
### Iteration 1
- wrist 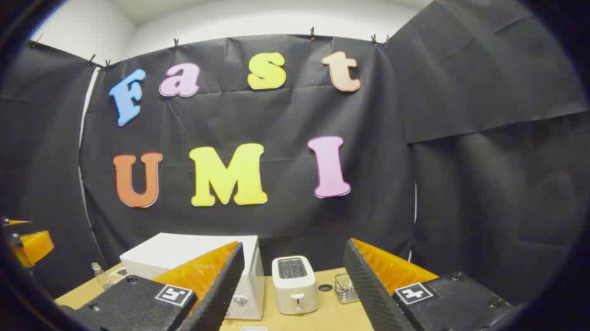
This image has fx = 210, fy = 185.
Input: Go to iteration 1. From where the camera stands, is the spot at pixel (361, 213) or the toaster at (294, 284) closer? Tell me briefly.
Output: That would be the toaster at (294, 284).
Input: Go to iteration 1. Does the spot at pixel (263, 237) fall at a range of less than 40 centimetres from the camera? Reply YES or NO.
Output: NO

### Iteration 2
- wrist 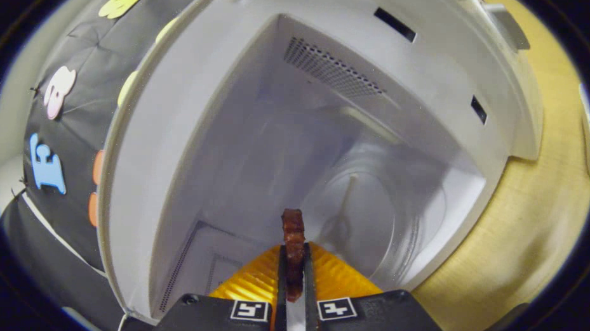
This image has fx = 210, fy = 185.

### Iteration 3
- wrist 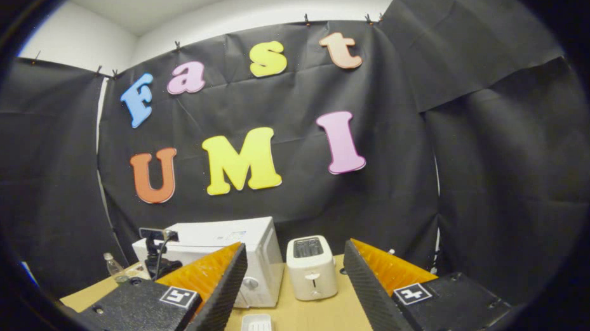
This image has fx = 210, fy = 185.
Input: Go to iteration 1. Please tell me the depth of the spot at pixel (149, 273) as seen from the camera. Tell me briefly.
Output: Its depth is about 38.2 centimetres.
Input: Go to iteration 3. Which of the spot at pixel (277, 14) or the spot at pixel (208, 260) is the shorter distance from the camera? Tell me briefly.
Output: The spot at pixel (208, 260) is the nearer one.
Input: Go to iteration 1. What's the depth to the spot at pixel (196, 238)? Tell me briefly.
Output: Its depth is about 66.7 centimetres.
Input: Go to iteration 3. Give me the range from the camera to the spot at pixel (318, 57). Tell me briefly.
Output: Around 90.2 centimetres.
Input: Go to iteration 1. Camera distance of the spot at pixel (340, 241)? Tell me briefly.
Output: Maybe 87.4 centimetres.
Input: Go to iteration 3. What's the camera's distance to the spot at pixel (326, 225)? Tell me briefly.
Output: Approximately 84.2 centimetres.
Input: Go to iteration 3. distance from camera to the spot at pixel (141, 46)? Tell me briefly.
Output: Around 94.0 centimetres.
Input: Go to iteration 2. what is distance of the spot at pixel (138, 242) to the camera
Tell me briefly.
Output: It's about 7.0 centimetres away.
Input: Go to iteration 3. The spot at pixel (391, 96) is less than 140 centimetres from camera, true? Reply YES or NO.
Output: YES
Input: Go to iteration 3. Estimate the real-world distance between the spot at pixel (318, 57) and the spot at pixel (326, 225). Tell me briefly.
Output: Roughly 92.6 centimetres in a straight line.
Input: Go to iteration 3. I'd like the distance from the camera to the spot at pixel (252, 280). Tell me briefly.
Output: 42.3 centimetres from the camera.
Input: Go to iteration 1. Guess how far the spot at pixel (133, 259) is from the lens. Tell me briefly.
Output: Around 40.7 centimetres.
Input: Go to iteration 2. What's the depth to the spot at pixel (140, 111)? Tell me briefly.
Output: It's about 5.5 centimetres away.
